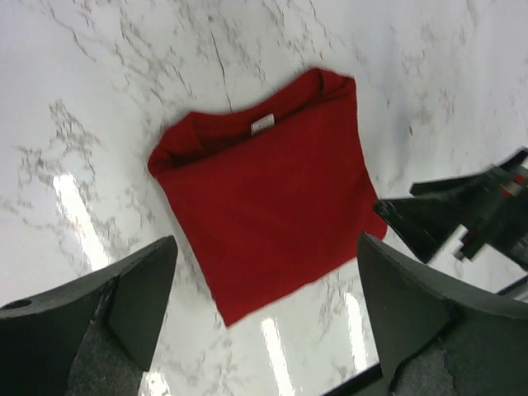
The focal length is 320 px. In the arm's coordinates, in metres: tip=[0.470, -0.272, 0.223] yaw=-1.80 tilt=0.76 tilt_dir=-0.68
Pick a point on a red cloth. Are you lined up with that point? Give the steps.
Red cloth: at (272, 205)
Spot straight below the gripper: (198, 184)
Error right in the image ≈ 0.075 m
Error up in the image ≈ -0.028 m
Image right, in the arm's axes = (cos(yaw), sin(yaw)) = (cos(-1.80), sin(-1.80)) = (-0.227, -0.974)
Image up, in the arm's axes = (-sin(yaw), cos(yaw)) = (0.974, -0.227)
Move = error right · image right + error up · image up = 0.075 · (-0.227, -0.974) + (-0.028) · (0.974, -0.227) = (-0.044, -0.067) m
Target = tip + move = (0.470, -0.272) + (-0.044, -0.067) = (0.426, -0.339) m
Distance to move = √((-0.044)² + (-0.067)²) = 0.080 m
Lined up (within 0.02 m)? 0.080 ≥ 0.02, so no
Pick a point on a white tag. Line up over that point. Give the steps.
White tag: at (265, 123)
Spot straight below the gripper: (198, 184)
Error right in the image ≈ 0.075 m
Error up in the image ≈ 0.056 m
Image right, in the arm's axes = (cos(yaw), sin(yaw)) = (cos(-1.80), sin(-1.80)) = (-0.227, -0.974)
Image up, in the arm's axes = (-sin(yaw), cos(yaw)) = (0.974, -0.227)
Move = error right · image right + error up · image up = 0.075 · (-0.227, -0.974) + 0.056 · (0.974, -0.227) = (0.038, -0.086) m
Target = tip + move = (0.470, -0.272) + (0.038, -0.086) = (0.508, -0.358) m
Distance to move = √(0.038² + (-0.086)²) = 0.094 m
Lined up already (within 0.02 m)? 0.094 ≥ 0.02, so no
